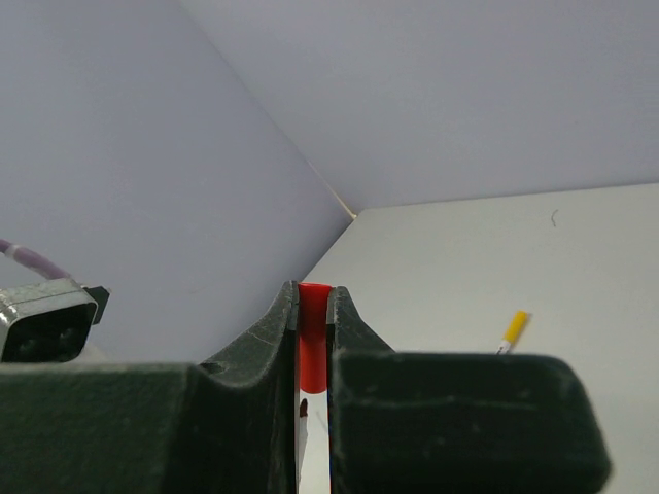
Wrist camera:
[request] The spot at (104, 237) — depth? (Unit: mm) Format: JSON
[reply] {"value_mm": 717}
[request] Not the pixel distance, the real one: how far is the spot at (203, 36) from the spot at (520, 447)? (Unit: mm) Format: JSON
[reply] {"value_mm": 944}
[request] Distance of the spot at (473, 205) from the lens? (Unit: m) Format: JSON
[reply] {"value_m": 0.696}
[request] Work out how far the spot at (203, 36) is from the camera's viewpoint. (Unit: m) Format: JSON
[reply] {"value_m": 0.816}
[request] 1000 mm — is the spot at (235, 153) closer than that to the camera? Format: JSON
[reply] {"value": true}
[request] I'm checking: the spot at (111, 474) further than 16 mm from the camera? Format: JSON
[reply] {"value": true}
